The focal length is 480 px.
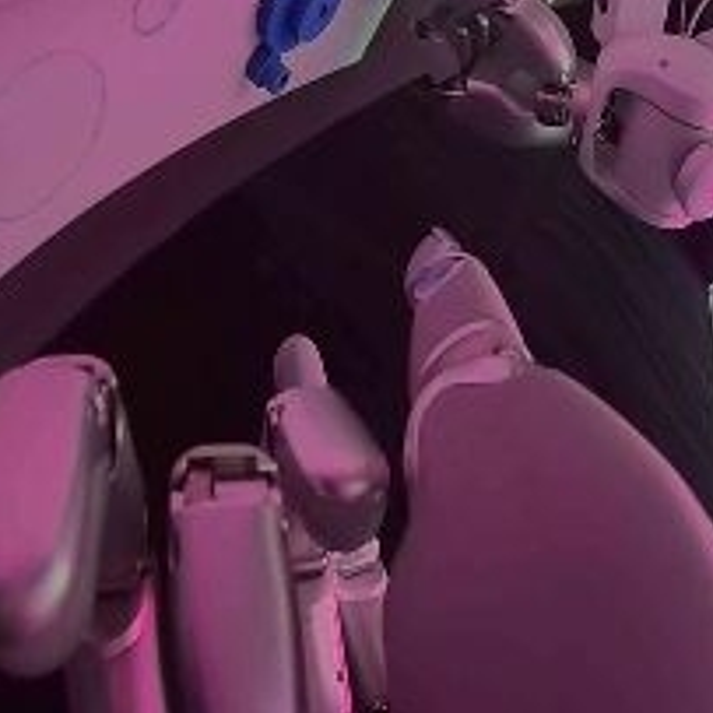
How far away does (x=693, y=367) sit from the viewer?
1.587 m

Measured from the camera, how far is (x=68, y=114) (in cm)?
17.1

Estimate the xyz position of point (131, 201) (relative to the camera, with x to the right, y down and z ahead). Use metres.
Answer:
(-0.141, -0.079, 0.280)

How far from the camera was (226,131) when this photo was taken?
32.9cm

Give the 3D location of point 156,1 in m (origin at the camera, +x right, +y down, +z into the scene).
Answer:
(-0.085, -0.118, 0.172)

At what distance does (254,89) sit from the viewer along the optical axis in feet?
0.976

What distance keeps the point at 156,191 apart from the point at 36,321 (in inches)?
3.95

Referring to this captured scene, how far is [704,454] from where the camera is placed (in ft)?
4.380

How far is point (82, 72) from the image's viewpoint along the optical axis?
16.3cm

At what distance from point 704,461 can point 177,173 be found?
169.2 cm

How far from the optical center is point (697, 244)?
7.291ft

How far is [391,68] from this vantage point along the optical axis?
1.724ft

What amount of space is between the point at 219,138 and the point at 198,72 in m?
0.096

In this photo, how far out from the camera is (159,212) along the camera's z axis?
31.9 centimetres

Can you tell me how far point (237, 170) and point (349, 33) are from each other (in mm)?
126

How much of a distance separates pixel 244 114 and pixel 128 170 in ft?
0.398

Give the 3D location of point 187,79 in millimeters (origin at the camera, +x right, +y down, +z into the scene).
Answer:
(-89, -116, 229)
